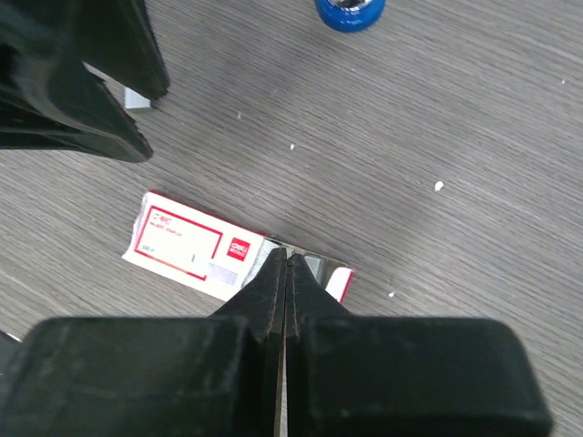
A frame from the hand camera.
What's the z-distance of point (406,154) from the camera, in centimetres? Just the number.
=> 18.9
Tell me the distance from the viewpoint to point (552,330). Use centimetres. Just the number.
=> 17.8
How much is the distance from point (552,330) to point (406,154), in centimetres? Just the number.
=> 11.6
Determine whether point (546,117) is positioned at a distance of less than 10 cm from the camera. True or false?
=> False.
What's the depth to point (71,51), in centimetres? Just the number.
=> 8.5
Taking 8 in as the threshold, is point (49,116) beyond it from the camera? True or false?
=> False.
